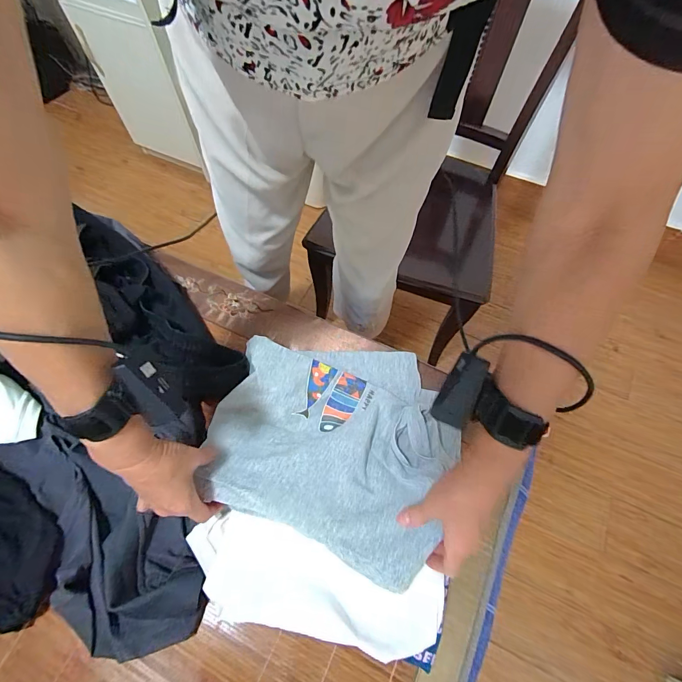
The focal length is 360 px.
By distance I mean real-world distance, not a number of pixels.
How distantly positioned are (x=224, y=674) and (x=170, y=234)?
4.270 ft

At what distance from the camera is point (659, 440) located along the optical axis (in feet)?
3.540

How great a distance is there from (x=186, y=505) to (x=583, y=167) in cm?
46.3

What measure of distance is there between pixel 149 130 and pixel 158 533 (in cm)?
148.8

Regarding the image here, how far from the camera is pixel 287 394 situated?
501 mm

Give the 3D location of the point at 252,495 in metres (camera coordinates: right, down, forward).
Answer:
(-0.106, 0.184, 0.424)

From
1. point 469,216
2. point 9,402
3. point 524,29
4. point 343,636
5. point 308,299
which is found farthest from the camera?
point 308,299

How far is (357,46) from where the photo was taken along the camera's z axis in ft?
1.009

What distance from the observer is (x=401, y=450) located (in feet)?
1.600

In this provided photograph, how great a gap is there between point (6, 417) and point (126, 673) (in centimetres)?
37.3

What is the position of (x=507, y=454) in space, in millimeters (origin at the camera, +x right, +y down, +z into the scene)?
(148, 101, 316)

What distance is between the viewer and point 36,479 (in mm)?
495

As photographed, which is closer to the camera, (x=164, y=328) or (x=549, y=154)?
(x=164, y=328)

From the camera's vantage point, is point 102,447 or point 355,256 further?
point 355,256

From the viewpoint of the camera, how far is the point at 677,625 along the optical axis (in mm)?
890

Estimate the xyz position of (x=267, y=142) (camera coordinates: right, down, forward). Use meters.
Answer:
(-0.096, -0.259, 0.464)

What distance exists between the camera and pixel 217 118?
1.519ft

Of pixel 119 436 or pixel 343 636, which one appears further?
pixel 343 636

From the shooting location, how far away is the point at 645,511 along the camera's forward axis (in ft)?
3.321

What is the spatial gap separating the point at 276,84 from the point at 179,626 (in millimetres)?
612

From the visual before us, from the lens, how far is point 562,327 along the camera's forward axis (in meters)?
0.286

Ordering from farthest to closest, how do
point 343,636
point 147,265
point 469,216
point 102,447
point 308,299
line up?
1. point 308,299
2. point 469,216
3. point 147,265
4. point 343,636
5. point 102,447

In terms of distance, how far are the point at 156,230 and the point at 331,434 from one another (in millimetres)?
1163
